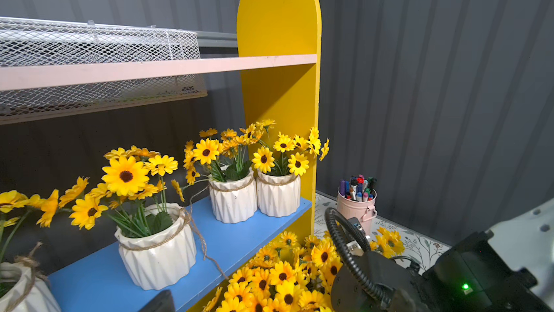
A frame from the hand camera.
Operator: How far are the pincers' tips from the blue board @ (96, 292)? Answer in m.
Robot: around 0.344 metres
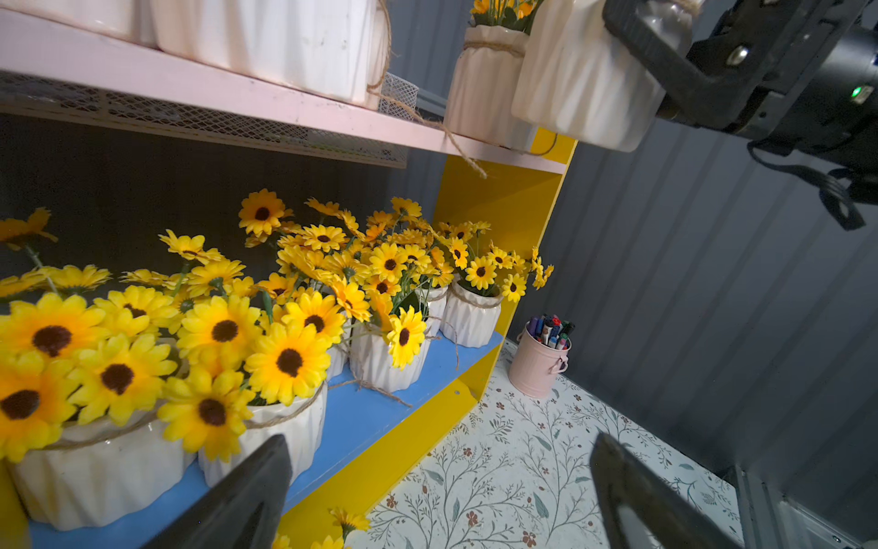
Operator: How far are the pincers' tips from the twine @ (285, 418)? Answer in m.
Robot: around 0.169 metres
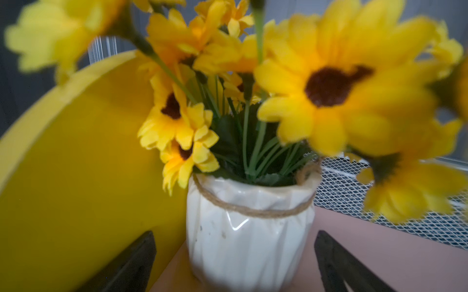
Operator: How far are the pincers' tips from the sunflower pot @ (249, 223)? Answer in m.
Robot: around 0.023 metres
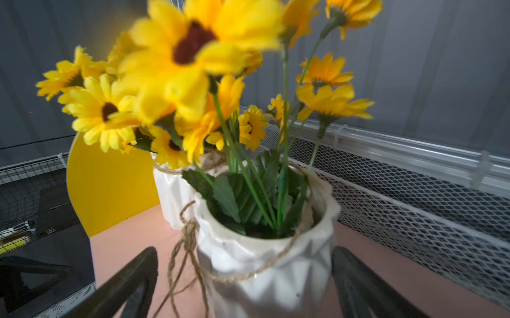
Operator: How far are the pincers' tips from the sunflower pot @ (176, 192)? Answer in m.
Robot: around 0.102 metres
